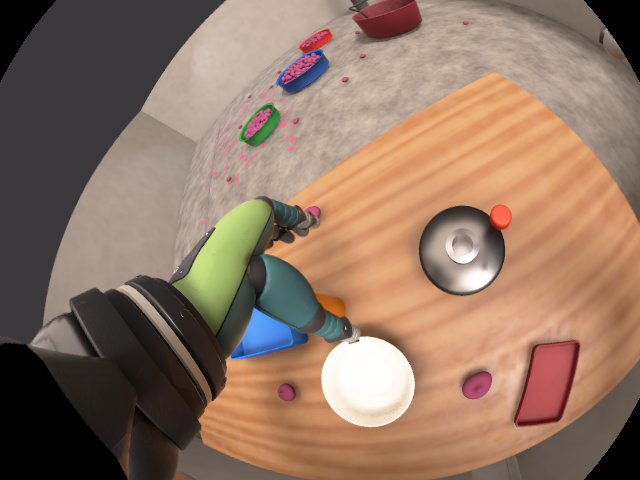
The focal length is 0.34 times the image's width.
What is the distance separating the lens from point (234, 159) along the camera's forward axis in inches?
114.27

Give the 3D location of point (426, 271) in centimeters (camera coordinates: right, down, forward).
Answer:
(13.6, 4.0, 25.0)

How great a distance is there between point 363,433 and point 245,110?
469.2cm

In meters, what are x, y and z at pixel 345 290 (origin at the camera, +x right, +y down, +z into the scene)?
(0.047, 0.092, 0.384)

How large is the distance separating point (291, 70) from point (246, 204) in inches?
135.47

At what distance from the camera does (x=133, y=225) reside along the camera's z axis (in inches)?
113.26

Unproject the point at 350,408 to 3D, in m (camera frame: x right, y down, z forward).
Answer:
(0.050, 0.275, 0.274)

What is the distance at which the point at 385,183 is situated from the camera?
40.1 centimetres

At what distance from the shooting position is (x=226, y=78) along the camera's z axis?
4160 mm

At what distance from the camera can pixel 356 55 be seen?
2068 mm

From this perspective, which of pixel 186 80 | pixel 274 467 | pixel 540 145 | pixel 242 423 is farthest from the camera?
pixel 186 80

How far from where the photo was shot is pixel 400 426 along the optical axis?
0.787 feet

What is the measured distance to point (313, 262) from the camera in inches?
17.54

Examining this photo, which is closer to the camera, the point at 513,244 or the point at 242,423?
the point at 513,244

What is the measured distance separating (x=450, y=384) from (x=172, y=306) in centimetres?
35.5

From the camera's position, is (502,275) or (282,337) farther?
(282,337)

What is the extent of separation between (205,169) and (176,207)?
113.1cm

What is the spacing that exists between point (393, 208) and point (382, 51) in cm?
270.8

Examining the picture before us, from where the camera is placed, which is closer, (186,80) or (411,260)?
(411,260)

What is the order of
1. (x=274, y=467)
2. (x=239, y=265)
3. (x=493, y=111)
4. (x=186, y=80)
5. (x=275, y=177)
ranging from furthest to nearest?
(x=186, y=80) > (x=275, y=177) > (x=274, y=467) > (x=493, y=111) > (x=239, y=265)

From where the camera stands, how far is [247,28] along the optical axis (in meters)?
3.16

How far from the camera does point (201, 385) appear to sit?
0.05 m

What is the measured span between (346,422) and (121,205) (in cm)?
459.0
